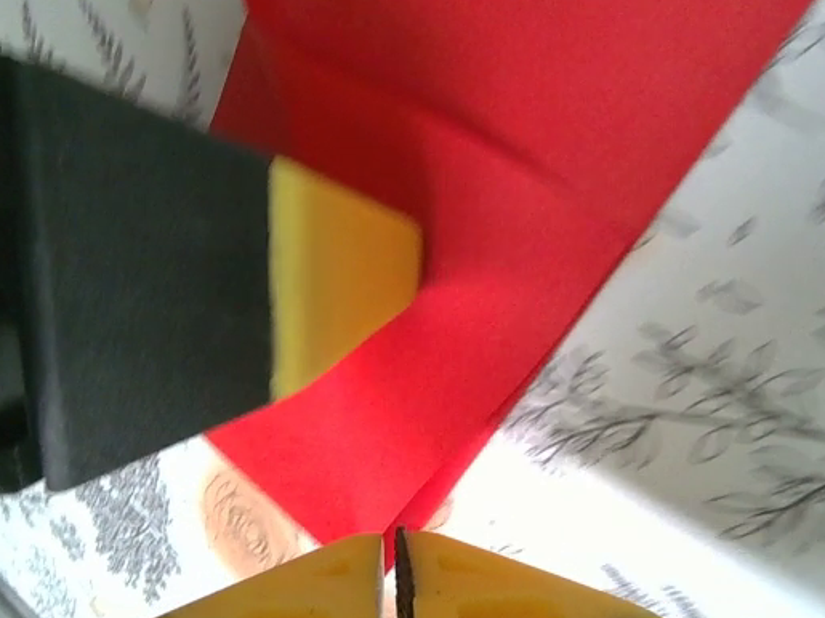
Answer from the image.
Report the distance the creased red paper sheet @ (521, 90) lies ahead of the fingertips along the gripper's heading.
About 1.7 inches along the axis.

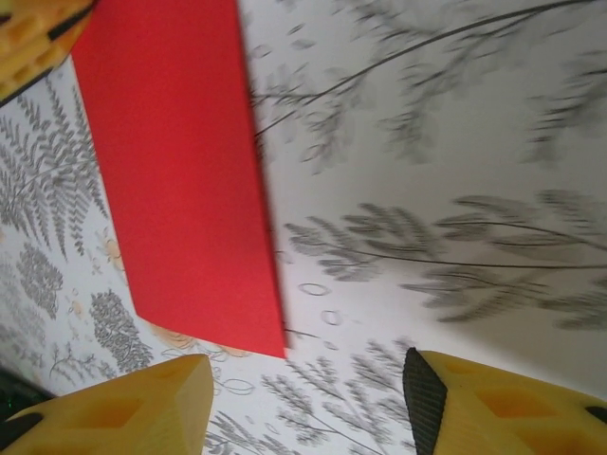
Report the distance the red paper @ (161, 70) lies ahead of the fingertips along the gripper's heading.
About 2.9 inches along the axis.

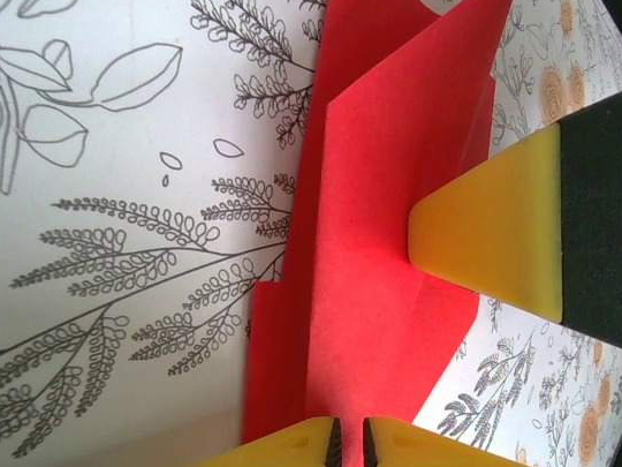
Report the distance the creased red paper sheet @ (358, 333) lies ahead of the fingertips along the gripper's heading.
About 0.9 inches along the axis.

